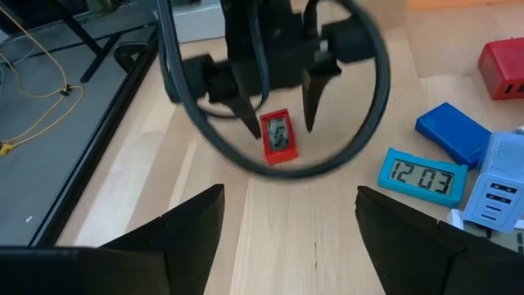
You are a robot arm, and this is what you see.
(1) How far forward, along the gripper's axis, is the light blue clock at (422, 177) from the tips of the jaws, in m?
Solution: 0.107
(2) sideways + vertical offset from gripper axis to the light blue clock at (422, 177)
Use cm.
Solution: right: 12.5 / down: 4.3
